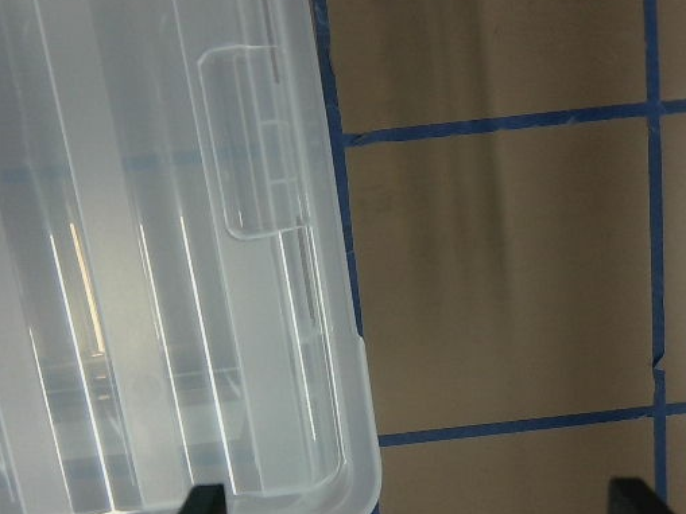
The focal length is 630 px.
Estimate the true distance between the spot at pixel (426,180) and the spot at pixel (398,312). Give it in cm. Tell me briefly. Roughly 10.4 cm in a straight line.
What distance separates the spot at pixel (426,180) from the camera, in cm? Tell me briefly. Roughly 47.0 cm.
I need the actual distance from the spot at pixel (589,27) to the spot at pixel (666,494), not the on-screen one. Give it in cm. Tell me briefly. Around 38.2 cm, point to point.
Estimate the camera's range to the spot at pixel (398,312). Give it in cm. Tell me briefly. 48.7 cm from the camera.
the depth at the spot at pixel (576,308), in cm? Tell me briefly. Somewhere near 48.5 cm.
